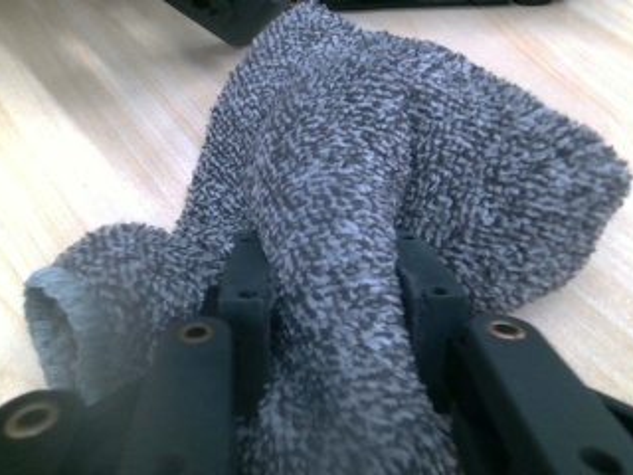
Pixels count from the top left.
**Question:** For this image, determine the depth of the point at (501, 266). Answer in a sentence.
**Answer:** The estimated depth of the point at (501, 266) from the camera is 3.7 inches.

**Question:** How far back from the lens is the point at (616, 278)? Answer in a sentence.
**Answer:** In camera coordinates, the point at (616, 278) has a depth of 4.9 inches.

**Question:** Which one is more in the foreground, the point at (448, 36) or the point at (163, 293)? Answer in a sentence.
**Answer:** Of the point at (163, 293) and the point at (448, 36), the one nearer the lens is the point at (163, 293).

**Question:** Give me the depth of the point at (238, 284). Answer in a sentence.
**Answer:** In camera coordinates, the point at (238, 284) has a depth of 3.0 inches.

